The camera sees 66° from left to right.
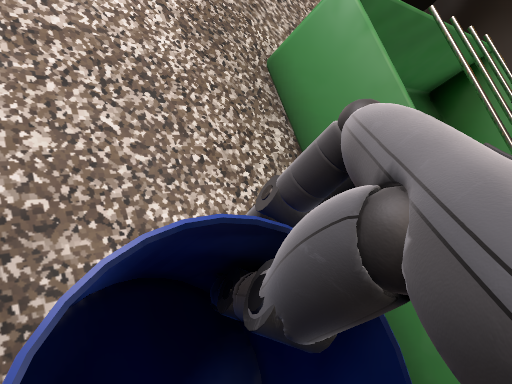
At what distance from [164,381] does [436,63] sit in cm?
62.1

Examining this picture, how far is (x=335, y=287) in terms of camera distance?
91 mm

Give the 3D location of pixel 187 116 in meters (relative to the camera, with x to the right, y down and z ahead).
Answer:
(-0.062, -0.068, 0.357)

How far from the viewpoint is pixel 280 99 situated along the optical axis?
0.45 meters

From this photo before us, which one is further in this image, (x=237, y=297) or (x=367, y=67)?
(x=367, y=67)

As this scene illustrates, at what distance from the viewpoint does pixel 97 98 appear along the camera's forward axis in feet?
1.01

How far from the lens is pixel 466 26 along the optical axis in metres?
1.50

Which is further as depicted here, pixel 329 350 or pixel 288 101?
pixel 288 101

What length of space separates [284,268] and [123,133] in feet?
0.80

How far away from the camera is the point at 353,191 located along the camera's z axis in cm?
9.4

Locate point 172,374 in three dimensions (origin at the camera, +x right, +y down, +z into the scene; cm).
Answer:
(-3.8, 8.4, 18.1)

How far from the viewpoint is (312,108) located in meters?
0.41

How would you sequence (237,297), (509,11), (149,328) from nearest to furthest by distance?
(237,297) < (149,328) < (509,11)

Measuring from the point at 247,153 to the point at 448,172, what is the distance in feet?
1.02

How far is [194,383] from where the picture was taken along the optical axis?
185 millimetres

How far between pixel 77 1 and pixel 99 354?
0.987 ft

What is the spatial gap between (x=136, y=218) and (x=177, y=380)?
133mm

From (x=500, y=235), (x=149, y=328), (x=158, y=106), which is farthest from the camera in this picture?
(x=158, y=106)

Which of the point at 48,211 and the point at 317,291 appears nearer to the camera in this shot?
the point at 317,291

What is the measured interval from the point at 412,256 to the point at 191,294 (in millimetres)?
145

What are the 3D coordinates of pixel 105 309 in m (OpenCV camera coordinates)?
(-0.067, 0.052, 0.176)

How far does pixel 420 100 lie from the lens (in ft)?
2.28

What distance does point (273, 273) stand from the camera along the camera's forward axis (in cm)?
10.9
